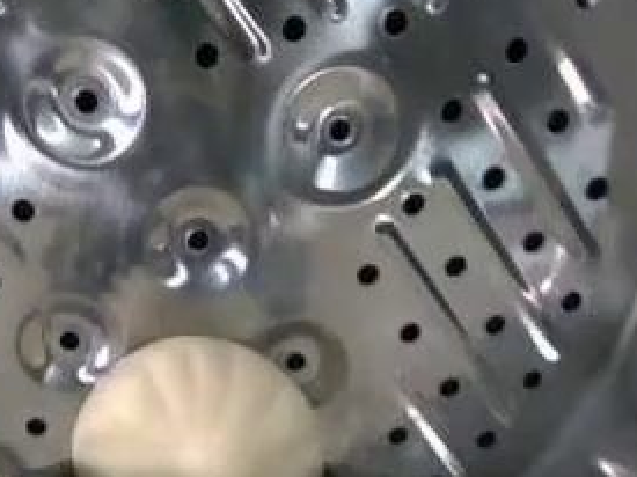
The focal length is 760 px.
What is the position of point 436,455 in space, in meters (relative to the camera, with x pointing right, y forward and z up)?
(0.039, 0.264, -0.073)

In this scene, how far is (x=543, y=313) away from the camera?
0.838ft

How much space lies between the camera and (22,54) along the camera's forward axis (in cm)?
20.0

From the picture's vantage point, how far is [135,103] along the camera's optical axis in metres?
0.211

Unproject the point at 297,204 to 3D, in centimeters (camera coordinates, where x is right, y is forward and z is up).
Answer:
(-0.7, 22.9, 1.0)

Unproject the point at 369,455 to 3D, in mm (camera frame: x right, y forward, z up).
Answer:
(16, 259, -73)

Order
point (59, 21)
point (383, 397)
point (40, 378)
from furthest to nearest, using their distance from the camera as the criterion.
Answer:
point (383, 397)
point (40, 378)
point (59, 21)

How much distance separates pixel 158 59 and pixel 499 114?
0.098 meters

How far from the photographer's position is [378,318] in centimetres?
24.5

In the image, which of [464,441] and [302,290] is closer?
[302,290]

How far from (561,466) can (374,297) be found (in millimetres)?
85

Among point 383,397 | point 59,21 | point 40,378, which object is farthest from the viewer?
point 383,397

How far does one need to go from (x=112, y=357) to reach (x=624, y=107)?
167mm

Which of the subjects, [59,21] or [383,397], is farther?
[383,397]

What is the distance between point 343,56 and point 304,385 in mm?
101

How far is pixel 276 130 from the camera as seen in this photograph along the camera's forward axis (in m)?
0.222

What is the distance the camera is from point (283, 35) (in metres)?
0.215

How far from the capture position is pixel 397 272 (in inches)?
9.51

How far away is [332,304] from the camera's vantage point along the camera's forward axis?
0.240 m

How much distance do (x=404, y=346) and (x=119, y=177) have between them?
104 millimetres

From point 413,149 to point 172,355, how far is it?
9.5 cm

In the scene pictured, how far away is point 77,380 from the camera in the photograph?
0.754ft
